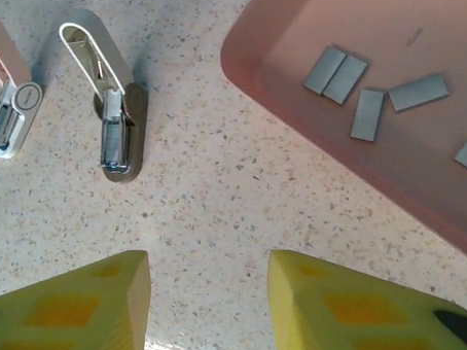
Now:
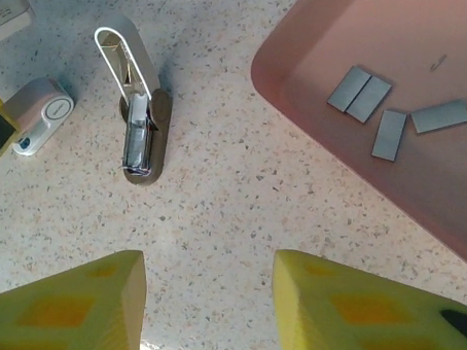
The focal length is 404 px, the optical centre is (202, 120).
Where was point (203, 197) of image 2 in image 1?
[184, 190]
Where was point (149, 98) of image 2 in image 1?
[123, 93]
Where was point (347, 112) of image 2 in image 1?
[323, 94]
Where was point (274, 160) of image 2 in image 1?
[253, 148]
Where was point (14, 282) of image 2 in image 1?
[2, 289]
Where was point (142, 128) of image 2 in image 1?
[118, 124]
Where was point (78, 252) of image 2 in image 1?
[63, 255]
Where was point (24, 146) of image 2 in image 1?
[3, 149]
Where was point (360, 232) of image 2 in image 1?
[343, 216]
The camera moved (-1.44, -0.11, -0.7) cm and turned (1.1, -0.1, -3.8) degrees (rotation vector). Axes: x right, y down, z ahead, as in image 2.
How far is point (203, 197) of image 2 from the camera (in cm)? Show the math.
In image 1: (184, 190)
Lens distortion: small
With the camera's turn undone = (184, 190) rotated by (-1.1, 0.1, 3.8) degrees = (180, 197)
Disparity in x = 180 - 203 = -23 px
Pixels from centre = 180 - 202 = -22 px
Depth = (focal length · move right - pixels from centre · move ahead) / disparity = (404 · (-1.44) - (-22) · (-0.7)) / (-23) = (-581.76 - 15.4) / (-23) = -597.16 / (-23) = 26.0 cm
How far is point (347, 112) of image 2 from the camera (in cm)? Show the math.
In image 1: (323, 94)
Lens distortion: small
With the camera's turn undone = (323, 94) rotated by (-1.1, 0.1, 3.8) degrees = (325, 110)
Disparity in x = 325 - 347 = -22 px
Pixels from centre = 325 - 202 = 123 px
Depth = (focal length · move right - pixels from centre · move ahead) / disparity = (404 · (-1.44) - 123 · (-0.7)) / (-22) = (-581.76 - (-86.1)) / (-22) = -495.66 / (-22) = 22.5 cm
